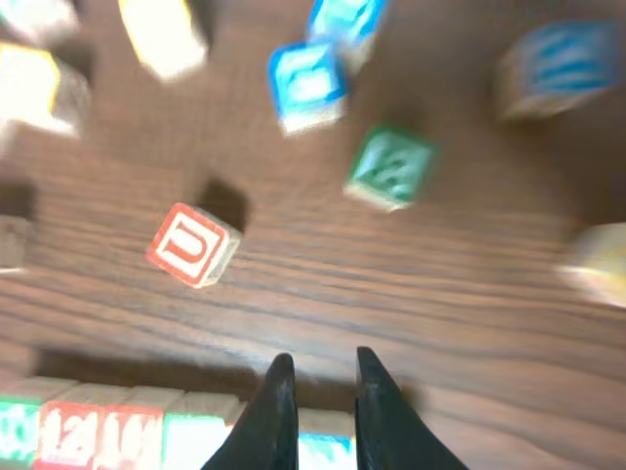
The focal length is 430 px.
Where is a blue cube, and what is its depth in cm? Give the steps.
Pixel: (305, 71)
Edges: (273, 93), (342, 76)
Apparent size = √((342 - 273)² + (93 - 76)²) = 71 px
Actual size ≈ 3.3 cm
Depth = focal length × actual size / apparent size = 430 × 3.3 / 71 = 20.0 cm
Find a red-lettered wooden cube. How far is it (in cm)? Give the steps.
Pixel: (194, 243)
Edges: (176, 276), (212, 215)
Apparent size = √((212 - 176)² + (276 - 215)²) = 71 px
Actual size ≈ 3.3 cm
Depth = focal length × actual size / apparent size = 430 × 3.3 / 71 = 20.0 cm
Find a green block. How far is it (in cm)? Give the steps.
Pixel: (394, 157)
Edges: (359, 154), (420, 183)
Apparent size = √((420 - 359)² + (183 - 154)²) = 68 px
Actual size ≈ 3.1 cm
Depth = focal length × actual size / apparent size = 430 × 3.1 / 68 = 19.6 cm
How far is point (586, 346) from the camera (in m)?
0.21
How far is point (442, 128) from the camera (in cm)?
22.3
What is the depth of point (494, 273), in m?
0.22
